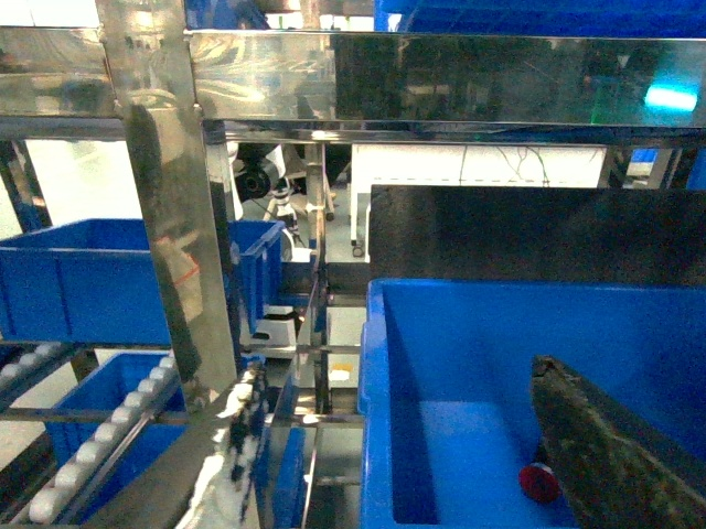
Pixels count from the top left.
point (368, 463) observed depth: 10.4 in
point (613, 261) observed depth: 20.8 in
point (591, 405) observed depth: 3.1 in
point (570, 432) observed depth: 3.3 in
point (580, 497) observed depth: 3.2 in
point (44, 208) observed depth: 37.0 in
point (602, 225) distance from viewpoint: 20.2 in
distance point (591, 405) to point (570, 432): 0.3 in
